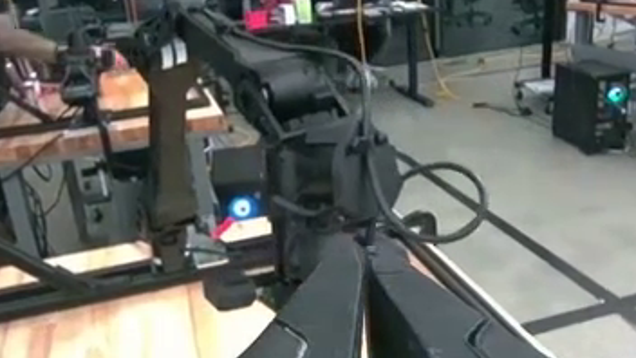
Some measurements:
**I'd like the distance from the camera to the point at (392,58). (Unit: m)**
~5.35 meters

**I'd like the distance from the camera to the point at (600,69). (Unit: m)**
~3.50 meters

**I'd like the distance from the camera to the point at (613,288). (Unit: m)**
~2.26 meters

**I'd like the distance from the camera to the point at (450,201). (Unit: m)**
~3.12 meters

